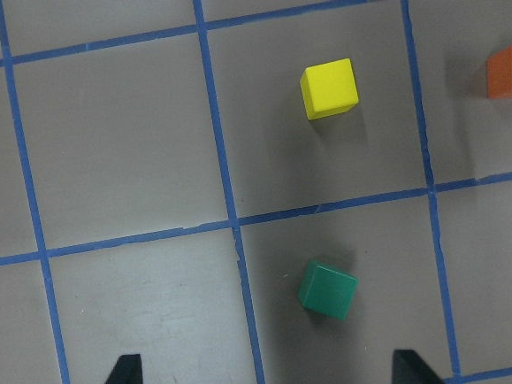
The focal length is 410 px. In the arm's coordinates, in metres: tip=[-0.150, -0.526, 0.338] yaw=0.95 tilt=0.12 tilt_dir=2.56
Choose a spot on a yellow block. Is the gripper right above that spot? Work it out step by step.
Yellow block: pixel (329, 88)
Going straight down, the gripper lands at: (246, 262)
Error right in the picture ≈ 0.092 m
Error up in the picture ≈ 0.193 m
Picture right, in the arm's axes = (cos(yaw), sin(yaw)) = (cos(0.95), sin(0.95)) = (0.582, 0.813)
Picture up, in the arm's axes = (-sin(yaw), cos(yaw)) = (-0.813, 0.582)
Move = error right * picture right + error up * picture up = 0.092 * (0.582, 0.813) + 0.193 * (-0.813, 0.582) = (-0.103, 0.187) m
Goal = tip + move = (-0.150, -0.526) + (-0.103, 0.187) = (-0.253, -0.339) m
Distance to move = sqrt((-0.103)^2 + 0.187^2) = 0.213 m
Lined up (within 0.02 m)? 0.213 >= 0.02, so no
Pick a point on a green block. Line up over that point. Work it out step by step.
Green block: pixel (327, 289)
Going straight down, the gripper lands at: (246, 262)
Error right in the picture ≈ 0.087 m
Error up in the picture ≈ -0.027 m
Picture right, in the arm's axes = (cos(yaw), sin(yaw)) = (cos(0.95), sin(0.95)) = (0.582, 0.813)
Picture up, in the arm's axes = (-sin(yaw), cos(yaw)) = (-0.813, 0.582)
Move = error right * picture right + error up * picture up = 0.087 * (0.582, 0.813) + (-0.027) * (-0.813, 0.582) = (0.073, 0.055) m
Goal = tip + move = (-0.150, -0.526) + (0.073, 0.055) = (-0.077, -0.471) m
Distance to move = sqrt(0.073^2 + 0.055^2) = 0.091 m
Lined up before the move (within 0.02 m)? 0.091 >= 0.02, so no
